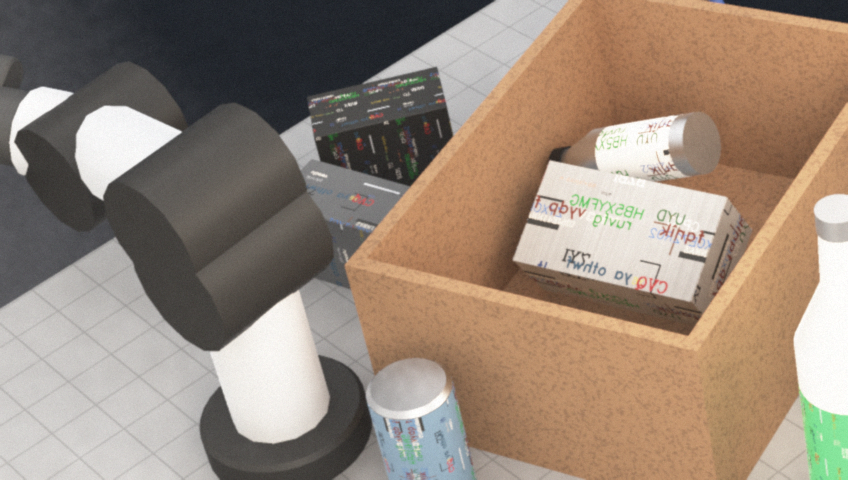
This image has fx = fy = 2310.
[request] Tell me how far into the scene point (494, 369) sits, measured from the camera. [metres] Leave out the unit.
[reply] 1.76
[request] the depth at the bottle at (649, 148) in metres? Leave out the unit.
[reply] 1.90
[request] Find the depth of the box at (383, 125). [metres] Leave out the unit.
[reply] 2.07
[request] Between point (473, 383) and point (462, 86), which is at greater depth?
[reply] point (462, 86)
[request] Distance between the box at (383, 125) and the bottle at (649, 148) please
[metres] Leave out the unit.
[reply] 0.28
